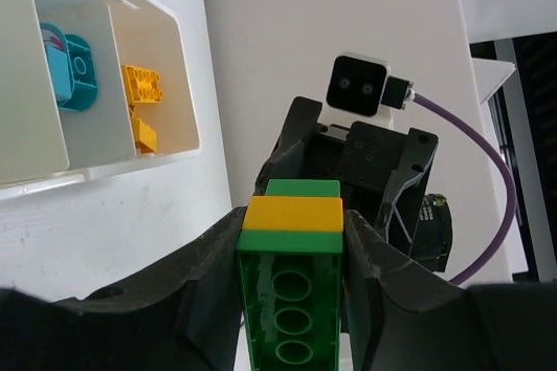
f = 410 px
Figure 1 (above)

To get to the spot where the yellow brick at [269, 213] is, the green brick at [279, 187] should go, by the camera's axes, 0.1 centimeters to the left, 0.8 centimeters down and 2.4 centimeters back.
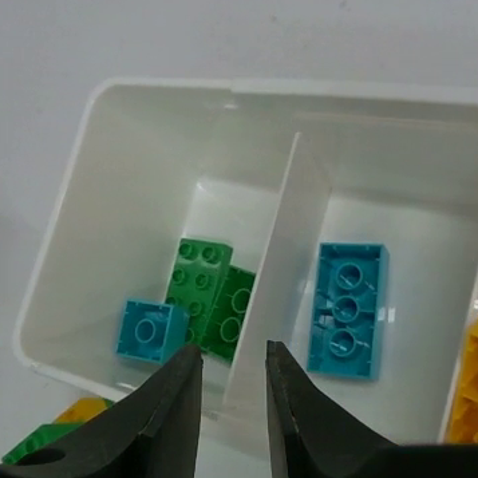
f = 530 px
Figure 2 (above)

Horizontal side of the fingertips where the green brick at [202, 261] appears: left
